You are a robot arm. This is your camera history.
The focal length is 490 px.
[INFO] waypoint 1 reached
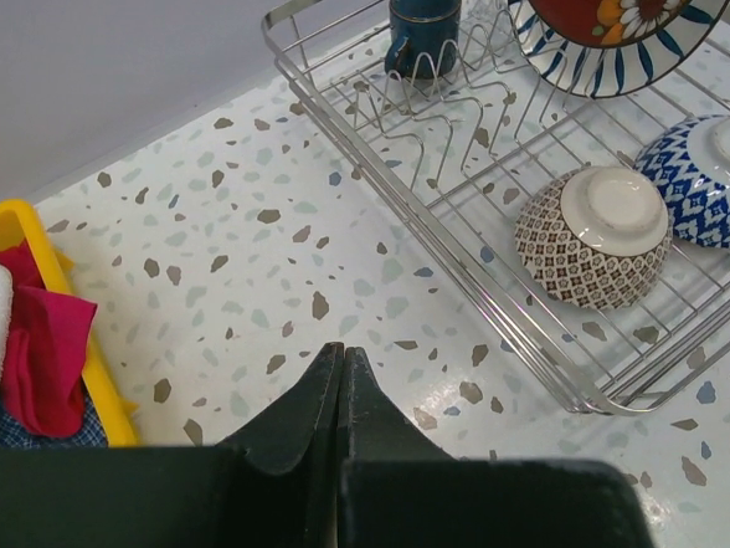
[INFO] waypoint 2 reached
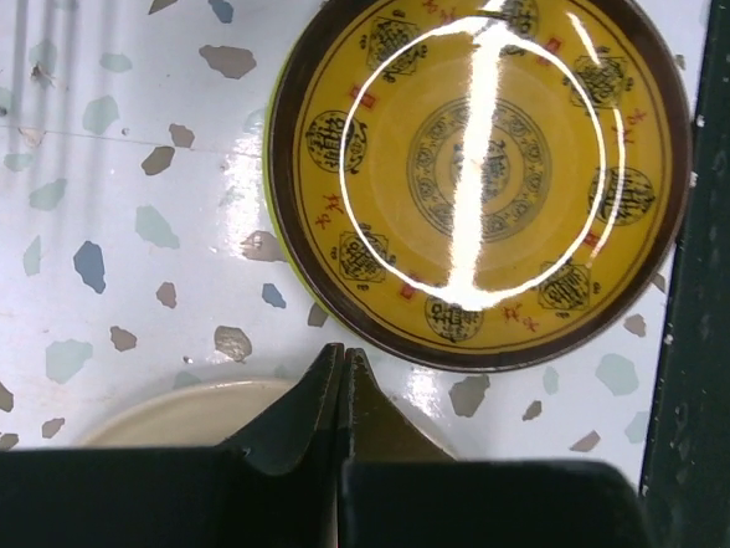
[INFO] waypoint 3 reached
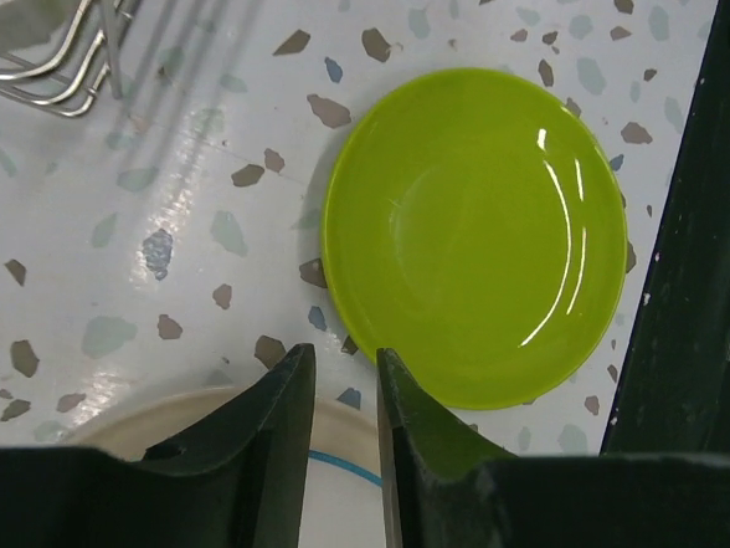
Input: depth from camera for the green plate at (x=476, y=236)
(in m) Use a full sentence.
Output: Along the camera's viewing axis, the green plate at (x=476, y=236) is 0.23 metres out.
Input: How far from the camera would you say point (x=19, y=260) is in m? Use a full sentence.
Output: The camera's distance to point (x=19, y=260) comes out to 0.18 metres.
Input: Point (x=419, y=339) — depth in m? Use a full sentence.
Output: Along the camera's viewing axis, point (x=419, y=339) is 0.22 metres out.
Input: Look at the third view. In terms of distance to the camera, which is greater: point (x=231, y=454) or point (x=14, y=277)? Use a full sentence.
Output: Of the two, point (x=231, y=454) and point (x=14, y=277), the farther is point (x=14, y=277).
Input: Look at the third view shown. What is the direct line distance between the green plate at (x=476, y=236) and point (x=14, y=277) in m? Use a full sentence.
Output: The distance from the green plate at (x=476, y=236) to point (x=14, y=277) is 0.19 metres.
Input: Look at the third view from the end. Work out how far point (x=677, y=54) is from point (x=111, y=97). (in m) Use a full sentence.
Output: The straight-line distance between point (x=677, y=54) and point (x=111, y=97) is 0.50 metres.
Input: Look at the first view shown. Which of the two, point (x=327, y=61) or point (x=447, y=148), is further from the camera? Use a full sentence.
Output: Ranking point (x=327, y=61) and point (x=447, y=148) by depth, the farther comes out as point (x=327, y=61).
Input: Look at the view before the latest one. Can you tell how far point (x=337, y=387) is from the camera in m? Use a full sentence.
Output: Measured from the camera, point (x=337, y=387) is 0.11 metres away.
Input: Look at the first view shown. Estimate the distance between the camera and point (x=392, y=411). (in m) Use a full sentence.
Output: Seen from the camera, point (x=392, y=411) lies at a depth of 0.09 metres.
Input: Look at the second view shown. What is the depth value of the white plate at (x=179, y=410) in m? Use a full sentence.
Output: From the look of it, the white plate at (x=179, y=410) is 0.18 metres from the camera.
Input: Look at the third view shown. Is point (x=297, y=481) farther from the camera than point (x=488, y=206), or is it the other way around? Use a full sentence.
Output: From the camera's viewpoint, the farther of point (x=297, y=481) and point (x=488, y=206) is point (x=488, y=206).
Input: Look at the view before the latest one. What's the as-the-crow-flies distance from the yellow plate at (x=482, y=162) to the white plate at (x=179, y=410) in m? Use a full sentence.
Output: In the real scene, the yellow plate at (x=482, y=162) and the white plate at (x=179, y=410) are separated by 0.14 metres, point to point.
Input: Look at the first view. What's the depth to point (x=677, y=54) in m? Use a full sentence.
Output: Point (x=677, y=54) has a depth from the camera of 0.38 metres.
